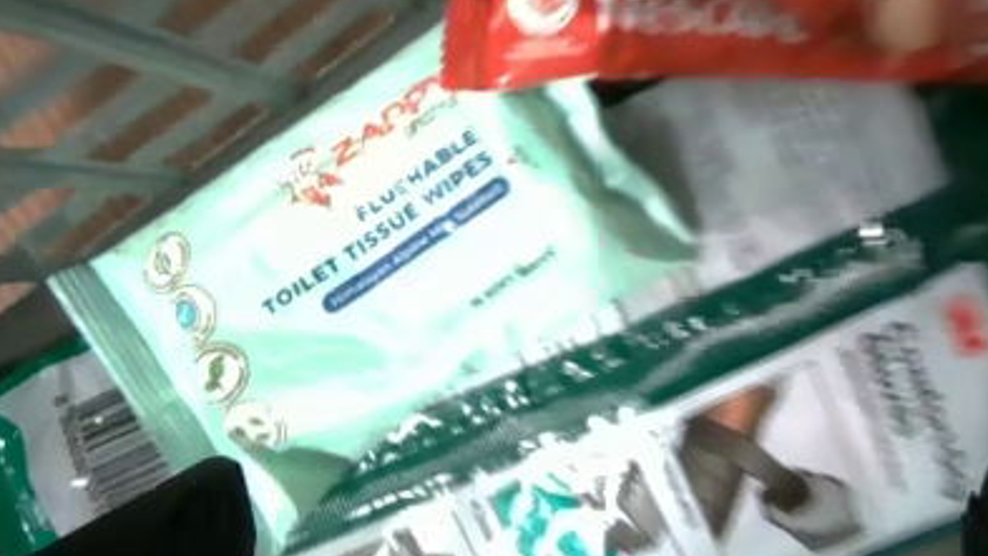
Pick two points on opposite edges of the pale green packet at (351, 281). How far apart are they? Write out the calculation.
Real size ≈ 12.5 cm
Edge pixels: (147, 422), (597, 113)
Apparent size = √((597 − 147)² + (422 − 113)²) = 546 px
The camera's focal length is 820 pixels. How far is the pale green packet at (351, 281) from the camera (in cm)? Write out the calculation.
Distance = focal length × real size / apparent size = 820 × 12.5 / 546 = 18.8 cm
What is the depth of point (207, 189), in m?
0.187
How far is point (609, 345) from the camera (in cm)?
19.8
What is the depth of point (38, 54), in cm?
12.3
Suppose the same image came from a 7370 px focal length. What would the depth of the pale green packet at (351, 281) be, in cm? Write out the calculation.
Distance = focal length × real size / apparent size = 7370 × 12.5 / 546 = 168.7 cm
